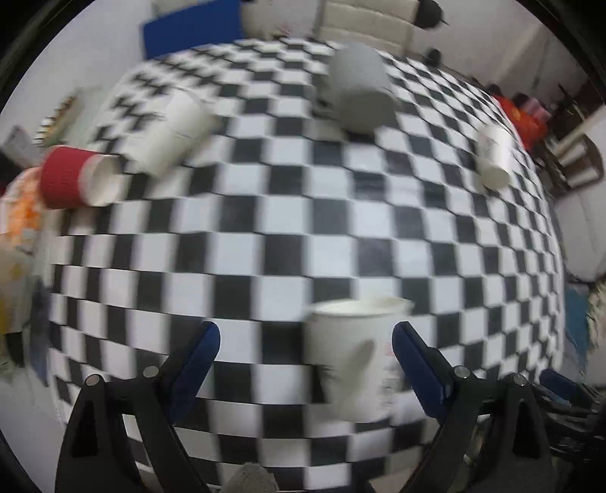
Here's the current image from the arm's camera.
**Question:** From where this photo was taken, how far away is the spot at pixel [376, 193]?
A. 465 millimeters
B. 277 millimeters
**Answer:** B. 277 millimeters

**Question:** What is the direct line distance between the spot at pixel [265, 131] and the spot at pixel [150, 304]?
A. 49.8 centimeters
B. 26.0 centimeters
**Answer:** B. 26.0 centimeters

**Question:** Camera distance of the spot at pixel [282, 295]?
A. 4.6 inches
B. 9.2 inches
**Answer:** B. 9.2 inches

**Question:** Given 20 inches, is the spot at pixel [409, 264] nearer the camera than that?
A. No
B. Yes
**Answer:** B. Yes

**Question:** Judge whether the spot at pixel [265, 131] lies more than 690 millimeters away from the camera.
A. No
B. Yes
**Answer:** A. No

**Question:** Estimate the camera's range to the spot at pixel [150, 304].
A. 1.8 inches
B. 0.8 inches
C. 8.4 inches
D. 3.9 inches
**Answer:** C. 8.4 inches

